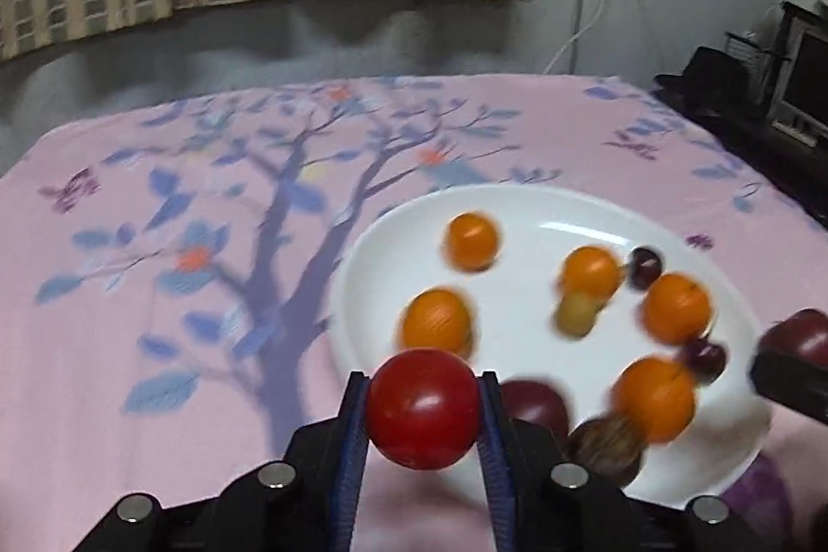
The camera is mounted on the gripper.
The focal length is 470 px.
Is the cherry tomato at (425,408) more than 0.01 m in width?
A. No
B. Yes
B. Yes
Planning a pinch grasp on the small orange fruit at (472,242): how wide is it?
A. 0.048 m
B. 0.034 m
B. 0.034 m
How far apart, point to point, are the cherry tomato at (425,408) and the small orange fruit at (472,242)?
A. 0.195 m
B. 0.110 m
A. 0.195 m
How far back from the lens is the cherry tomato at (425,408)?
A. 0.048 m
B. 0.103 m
B. 0.103 m
